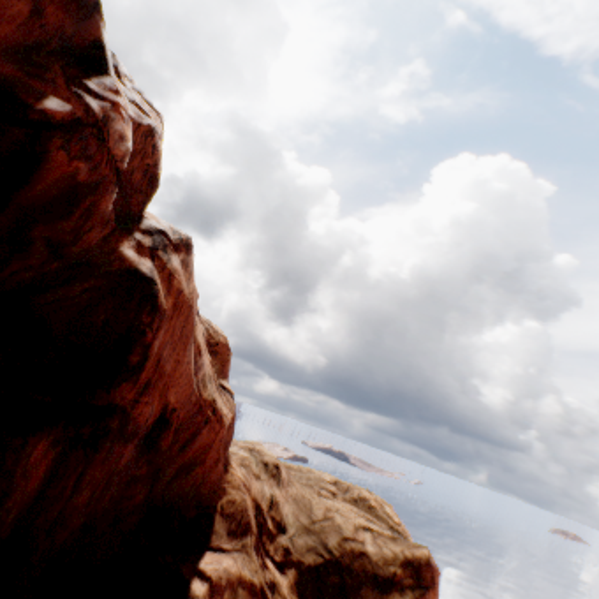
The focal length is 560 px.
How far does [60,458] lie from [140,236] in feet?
13.1

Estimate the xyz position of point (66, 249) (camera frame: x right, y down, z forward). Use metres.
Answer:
(-3.51, -0.75, 7.88)

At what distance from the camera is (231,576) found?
11.2 m

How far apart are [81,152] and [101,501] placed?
618 cm

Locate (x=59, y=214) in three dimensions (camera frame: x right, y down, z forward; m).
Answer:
(-3.44, -1.22, 7.48)

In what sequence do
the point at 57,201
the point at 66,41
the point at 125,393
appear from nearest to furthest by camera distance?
the point at 57,201 → the point at 66,41 → the point at 125,393

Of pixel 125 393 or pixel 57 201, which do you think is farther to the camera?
pixel 125 393

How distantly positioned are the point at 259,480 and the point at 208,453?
4.72m

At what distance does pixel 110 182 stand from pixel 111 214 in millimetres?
499

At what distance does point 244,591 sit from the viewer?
1132 centimetres

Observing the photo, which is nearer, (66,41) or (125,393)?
(66,41)

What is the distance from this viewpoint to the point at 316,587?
1492 centimetres

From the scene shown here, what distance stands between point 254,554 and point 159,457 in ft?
12.2

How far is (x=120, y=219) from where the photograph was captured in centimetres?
941

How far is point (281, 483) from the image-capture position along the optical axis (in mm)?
18244

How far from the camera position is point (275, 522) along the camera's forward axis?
52.4 feet

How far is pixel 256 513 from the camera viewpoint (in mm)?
15115

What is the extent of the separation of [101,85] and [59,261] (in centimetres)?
298

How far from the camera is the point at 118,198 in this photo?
9.53 meters

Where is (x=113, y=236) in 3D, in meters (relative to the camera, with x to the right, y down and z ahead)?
(-3.00, -1.00, 8.56)

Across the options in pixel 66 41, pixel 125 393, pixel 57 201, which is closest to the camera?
pixel 57 201

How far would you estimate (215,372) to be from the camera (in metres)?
16.7
